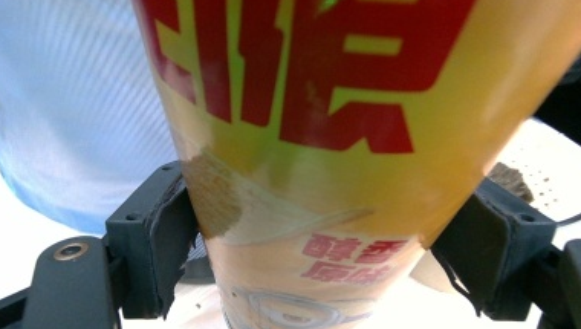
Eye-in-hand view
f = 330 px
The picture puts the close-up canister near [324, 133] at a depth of 4.3 cm.
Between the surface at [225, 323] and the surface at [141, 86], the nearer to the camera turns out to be the surface at [141, 86].
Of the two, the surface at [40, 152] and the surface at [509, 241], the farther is the surface at [40, 152].
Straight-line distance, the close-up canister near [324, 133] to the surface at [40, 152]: 17.1 cm.
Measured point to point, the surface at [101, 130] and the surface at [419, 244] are 13.9 cm apart.
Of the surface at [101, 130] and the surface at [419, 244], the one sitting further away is the surface at [101, 130].
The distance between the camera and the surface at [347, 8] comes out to 3.2 cm.
